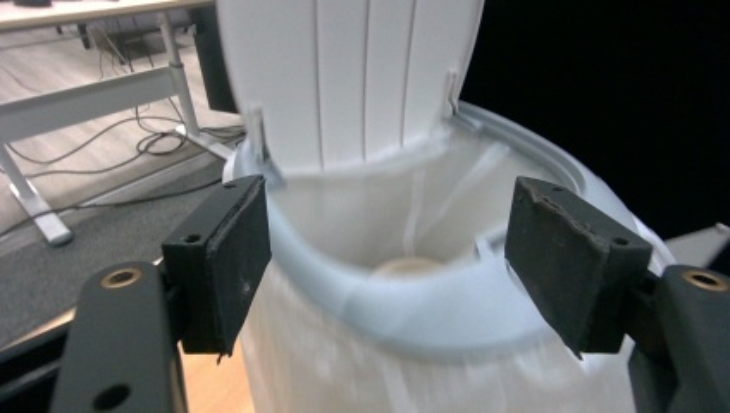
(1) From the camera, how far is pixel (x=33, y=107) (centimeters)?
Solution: 137.8 centimeters
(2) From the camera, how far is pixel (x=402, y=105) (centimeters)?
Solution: 26.0 centimeters
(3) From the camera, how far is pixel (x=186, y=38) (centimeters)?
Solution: 292.5 centimeters
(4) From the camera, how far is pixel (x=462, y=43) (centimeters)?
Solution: 25.7 centimeters
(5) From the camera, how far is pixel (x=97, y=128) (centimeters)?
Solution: 200.8 centimeters
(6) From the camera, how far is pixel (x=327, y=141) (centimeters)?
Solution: 24.4 centimeters
